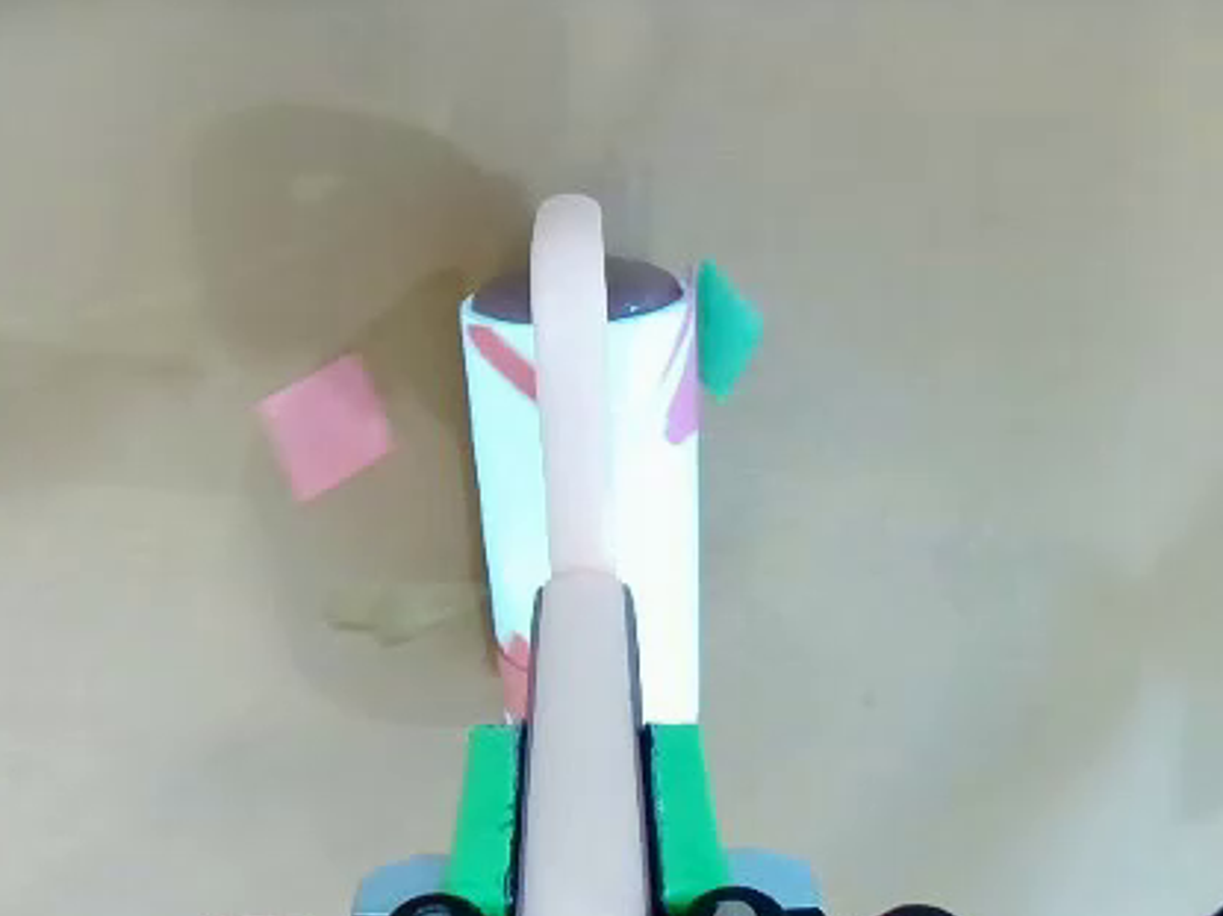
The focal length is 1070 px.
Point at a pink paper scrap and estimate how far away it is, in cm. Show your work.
Location: (325, 422)
Endpoints: (275, 454), (381, 402)
Size in the image = √((381 - 275)² + (454 - 402)²) = 118 px
True size ≈ 2.4 cm
Distance from the camera = focal length × true size / size in the image = 1070 × 2.4 / 118 = 21.8 cm
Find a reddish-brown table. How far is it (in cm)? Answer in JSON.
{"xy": [1047, 372], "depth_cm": 31.1}
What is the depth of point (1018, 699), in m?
0.359
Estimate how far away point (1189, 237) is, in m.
0.328
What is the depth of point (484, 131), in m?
0.209
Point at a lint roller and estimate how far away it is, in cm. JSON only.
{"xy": [582, 475], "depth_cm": 16.0}
